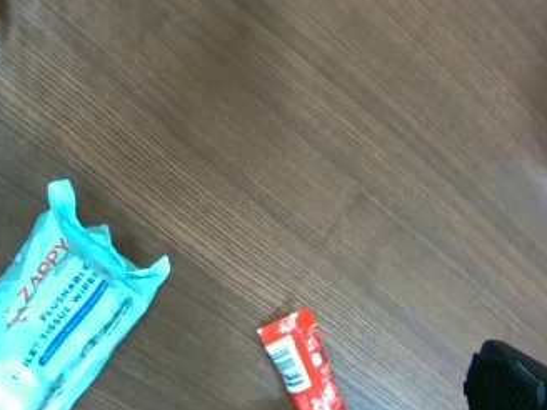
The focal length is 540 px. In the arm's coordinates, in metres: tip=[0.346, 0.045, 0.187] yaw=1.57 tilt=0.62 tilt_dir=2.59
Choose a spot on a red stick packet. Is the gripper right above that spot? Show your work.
Red stick packet: pixel (292, 332)
Spot straight below the gripper: (75, 272)
Error right in the image ~ 0.132 m
Error up in the image ~ -0.042 m
Image right, in the arm's axes = (cos(yaw), sin(yaw)) = (cos(1.57), sin(1.57)) = (0.001, 1.000)
Image up, in the arm's axes = (-sin(yaw), cos(yaw)) = (-1.000, 0.001)
Move = error right * image right + error up * image up = 0.132 * (0.001, 1.000) + (-0.042) * (-1.000, 0.001) = (0.042, 0.132) m
Goal = tip + move = (0.346, 0.045) + (0.042, 0.132) = (0.388, 0.177) m
Length of the move = sqrt(0.042**2 + 0.132**2) = 0.139 m
Lined up (within 0.02 m)? 0.139 >= 0.02, so no
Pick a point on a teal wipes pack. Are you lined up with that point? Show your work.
Teal wipes pack: pixel (19, 354)
Spot straight below the gripper: (75, 272)
Error right in the image ~ -0.024 m
Error up in the image ~ -0.036 m
Image right, in the arm's axes = (cos(yaw), sin(yaw)) = (cos(1.57), sin(1.57)) = (0.001, 1.000)
Image up, in the arm's axes = (-sin(yaw), cos(yaw)) = (-1.000, 0.001)
Move = error right * image right + error up * image up = -0.024 * (0.001, 1.000) + (-0.036) * (-1.000, 0.001) = (0.036, -0.024) m
Goal = tip + move = (0.346, 0.045) + (0.036, -0.024) = (0.382, 0.021) m
Length of the move = sqrt(0.036**2 + (-0.024)**2) = 0.043 m
Lined up (within 0.02 m)? 0.043 >= 0.02, so no
